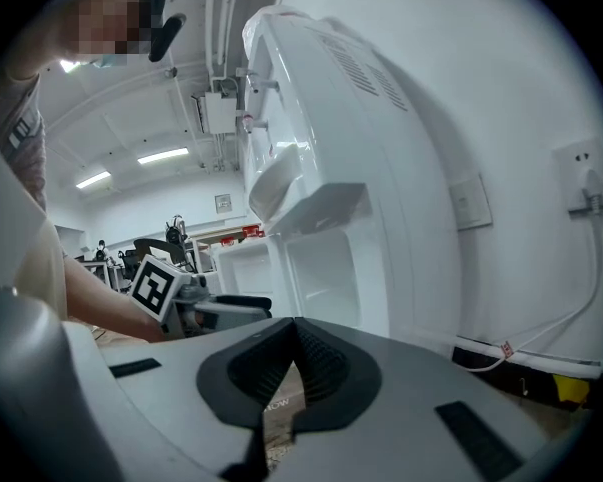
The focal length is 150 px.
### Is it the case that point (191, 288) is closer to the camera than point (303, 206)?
Nope.

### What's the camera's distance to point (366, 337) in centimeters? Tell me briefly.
Its depth is about 7.3 centimetres.

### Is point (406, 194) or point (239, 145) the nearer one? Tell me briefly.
That's point (406, 194).

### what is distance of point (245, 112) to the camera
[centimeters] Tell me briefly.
The depth is 28.1 centimetres.

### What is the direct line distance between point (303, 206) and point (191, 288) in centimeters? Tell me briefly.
approx 18.4 centimetres

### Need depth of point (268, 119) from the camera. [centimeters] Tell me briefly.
The camera is 28.4 centimetres from point (268, 119).

